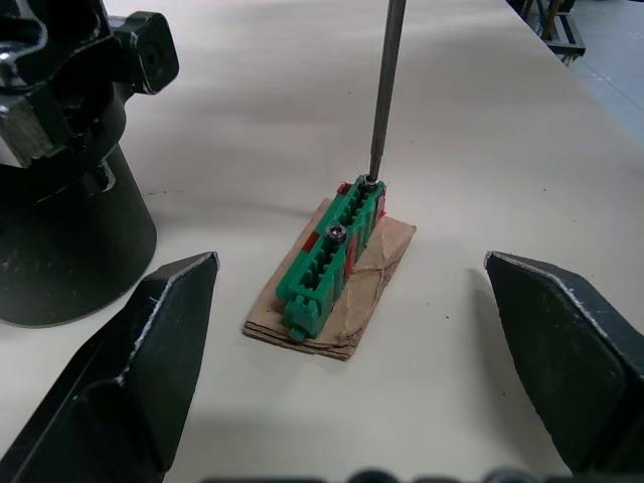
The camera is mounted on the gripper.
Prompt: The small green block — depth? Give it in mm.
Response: It's about 98 mm away.

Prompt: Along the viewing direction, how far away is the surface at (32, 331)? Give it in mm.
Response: It's roughly 99 mm from the lens.

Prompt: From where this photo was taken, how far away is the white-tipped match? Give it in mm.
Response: This photo doesn't show any white-tipped match.

